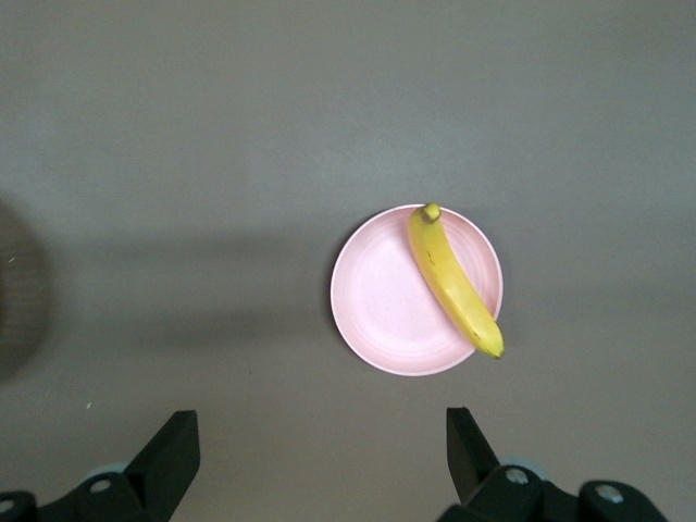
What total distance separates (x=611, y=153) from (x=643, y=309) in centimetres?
19.9

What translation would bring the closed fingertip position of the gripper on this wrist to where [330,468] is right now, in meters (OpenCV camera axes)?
(-0.015, 0.196, 0.357)

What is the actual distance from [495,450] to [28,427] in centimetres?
56.2

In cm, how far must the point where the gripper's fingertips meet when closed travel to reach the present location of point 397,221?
33.6

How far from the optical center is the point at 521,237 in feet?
1.64

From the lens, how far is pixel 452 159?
48.1cm

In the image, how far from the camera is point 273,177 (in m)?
0.47

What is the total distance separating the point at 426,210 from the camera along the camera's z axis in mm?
394

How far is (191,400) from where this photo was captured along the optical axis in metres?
0.49

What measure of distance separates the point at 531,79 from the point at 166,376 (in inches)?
21.31

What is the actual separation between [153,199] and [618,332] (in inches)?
22.82

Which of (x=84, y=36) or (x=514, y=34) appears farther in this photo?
(x=514, y=34)

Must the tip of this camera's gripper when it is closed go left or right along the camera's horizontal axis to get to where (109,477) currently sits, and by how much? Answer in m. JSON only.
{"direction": "left", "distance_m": 0.051}

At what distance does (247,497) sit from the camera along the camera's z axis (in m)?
0.52

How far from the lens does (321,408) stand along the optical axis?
50.9cm

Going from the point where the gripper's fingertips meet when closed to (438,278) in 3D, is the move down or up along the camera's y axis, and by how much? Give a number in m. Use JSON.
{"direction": "up", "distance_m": 0.043}

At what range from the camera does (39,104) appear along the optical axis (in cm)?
43.6

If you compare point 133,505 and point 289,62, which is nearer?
point 133,505

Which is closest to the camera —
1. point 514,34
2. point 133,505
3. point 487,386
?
point 133,505

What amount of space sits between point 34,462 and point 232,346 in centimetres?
27.0

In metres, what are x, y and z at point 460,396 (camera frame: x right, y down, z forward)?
(0.136, 0.166, 0.522)

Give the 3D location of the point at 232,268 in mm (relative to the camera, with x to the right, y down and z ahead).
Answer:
(-134, 6, 477)

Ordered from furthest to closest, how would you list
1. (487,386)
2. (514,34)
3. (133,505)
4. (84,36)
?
(487,386) > (514,34) > (84,36) > (133,505)

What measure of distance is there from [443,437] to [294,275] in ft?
0.91

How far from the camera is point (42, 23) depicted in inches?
16.77

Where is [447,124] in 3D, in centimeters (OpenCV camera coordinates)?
(10.9, -15.6, 47.5)
